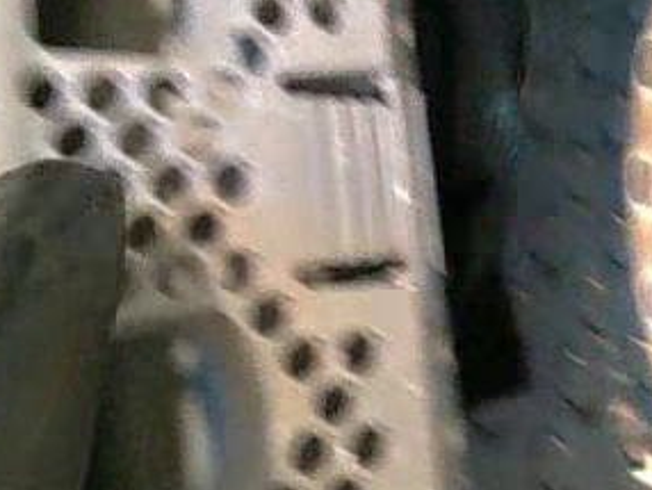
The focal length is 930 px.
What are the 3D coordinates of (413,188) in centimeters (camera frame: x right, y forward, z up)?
(1.2, 12.5, 0.8)

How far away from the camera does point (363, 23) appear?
0.13 m

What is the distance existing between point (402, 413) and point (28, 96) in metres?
0.06

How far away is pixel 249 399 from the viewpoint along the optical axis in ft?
0.38

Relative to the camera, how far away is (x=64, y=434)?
0.08 meters

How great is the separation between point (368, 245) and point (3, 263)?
0.193 ft

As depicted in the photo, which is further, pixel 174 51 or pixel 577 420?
pixel 577 420

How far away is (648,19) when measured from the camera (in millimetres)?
415

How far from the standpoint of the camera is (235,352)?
116 millimetres

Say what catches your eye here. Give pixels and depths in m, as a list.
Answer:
- perforated grey filter strip (215,158): 0.121 m

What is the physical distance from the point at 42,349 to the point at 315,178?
5.7cm

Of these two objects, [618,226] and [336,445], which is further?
[618,226]

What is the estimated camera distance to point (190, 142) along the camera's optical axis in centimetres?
12.0

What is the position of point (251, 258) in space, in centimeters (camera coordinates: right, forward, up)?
(-0.9, 11.9, -0.2)

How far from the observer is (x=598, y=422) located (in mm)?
356

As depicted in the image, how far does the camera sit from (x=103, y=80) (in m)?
0.12

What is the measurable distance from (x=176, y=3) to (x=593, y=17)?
0.32 metres

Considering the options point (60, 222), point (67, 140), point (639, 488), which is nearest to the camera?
point (60, 222)
